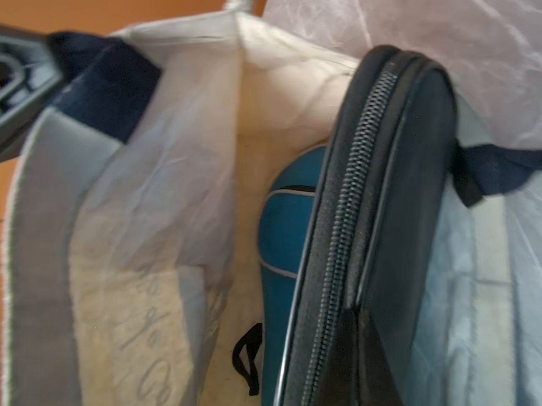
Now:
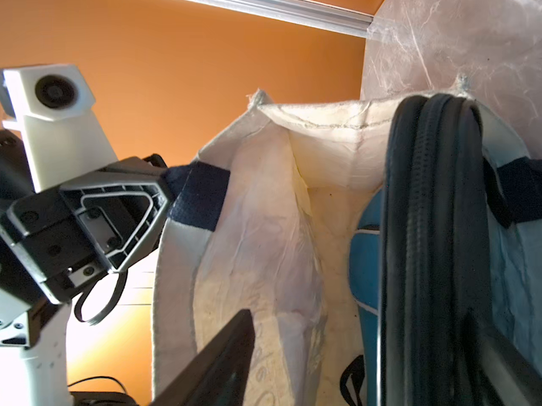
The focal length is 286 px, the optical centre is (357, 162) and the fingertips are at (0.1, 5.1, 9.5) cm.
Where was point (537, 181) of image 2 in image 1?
[496, 165]
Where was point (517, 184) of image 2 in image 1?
[479, 164]
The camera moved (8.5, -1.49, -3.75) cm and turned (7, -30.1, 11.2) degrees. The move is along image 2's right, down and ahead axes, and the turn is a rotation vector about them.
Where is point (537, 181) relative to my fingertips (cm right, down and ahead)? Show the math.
Same point in image 1: (496, 165)
Lens distortion: small
Corrected for the turn = (496, 165) rotated by (-7, 30.1, -11.2) degrees = (782, 149)
Disparity in x = 782 - 537 = 245 px
Pixels from centre = 782 - 357 = 425 px
Depth = (focal length * move right - pixels from centre * move ahead) / disparity = (286 * 8.5 - 425 * (-3.75)) / 245 = (2431 - (-1593.75)) / 245 = 4024.75 / 245 = 16.4 cm
Right of the camera = (x - centre x) * depth / focal length = (537 - 357) * 16.4 / 286 = 10.3 cm
Down from the camera = (y - centre y) * depth / focal length = (181 - 162) * 16.4 / 286 = 1.1 cm
From the fingertips = (right, down, depth) - fingertips = (10.3, 1.1, 16.4) - (0.1, 5.1, 9.5) = (10.2, -4.0, 6.9) cm
Would the fingertips close on that exact spot? no
